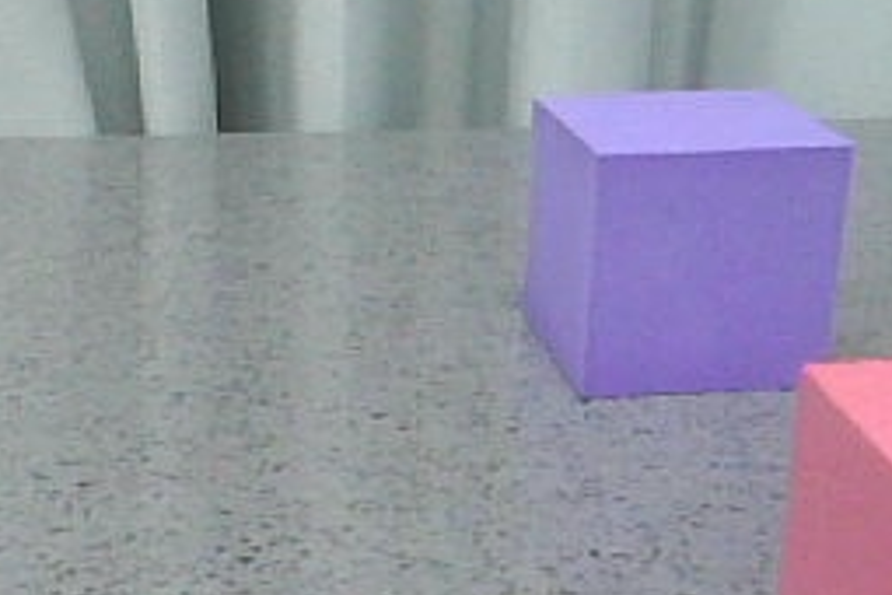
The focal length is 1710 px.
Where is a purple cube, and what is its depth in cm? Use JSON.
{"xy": [683, 204], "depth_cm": 39.0}
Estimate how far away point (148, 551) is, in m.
0.335
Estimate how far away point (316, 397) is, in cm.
40.8
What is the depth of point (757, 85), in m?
0.683
